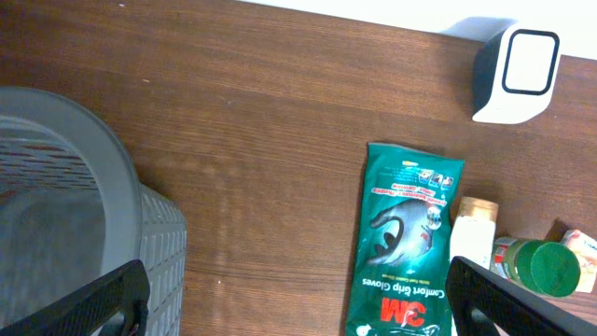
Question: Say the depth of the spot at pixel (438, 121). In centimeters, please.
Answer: It's about 47.7cm away.

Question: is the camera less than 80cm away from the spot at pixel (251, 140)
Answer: yes

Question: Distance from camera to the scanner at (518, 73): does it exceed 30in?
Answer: no

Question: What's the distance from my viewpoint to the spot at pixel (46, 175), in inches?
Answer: Around 12.2in.

